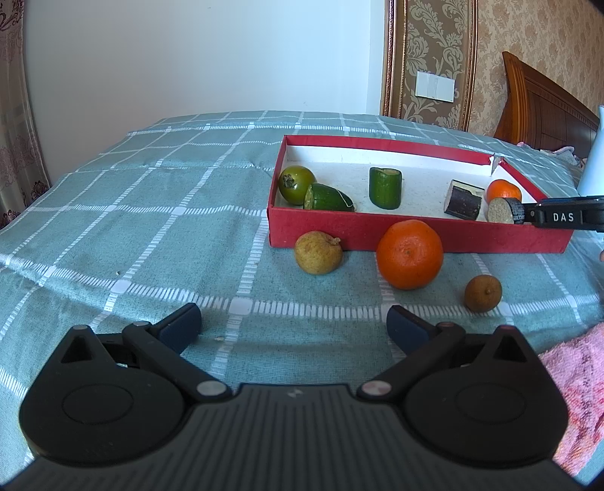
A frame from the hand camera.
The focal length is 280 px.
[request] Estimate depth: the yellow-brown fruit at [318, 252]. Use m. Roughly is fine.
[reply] 0.17 m
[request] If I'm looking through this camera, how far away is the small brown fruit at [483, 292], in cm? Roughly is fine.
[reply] 14 cm
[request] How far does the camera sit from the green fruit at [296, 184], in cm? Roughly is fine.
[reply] 23 cm
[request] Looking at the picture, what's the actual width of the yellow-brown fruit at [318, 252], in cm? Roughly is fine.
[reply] 3 cm
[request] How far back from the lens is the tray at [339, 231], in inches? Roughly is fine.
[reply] 7 in
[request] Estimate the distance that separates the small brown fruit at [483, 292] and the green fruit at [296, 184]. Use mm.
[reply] 165 mm
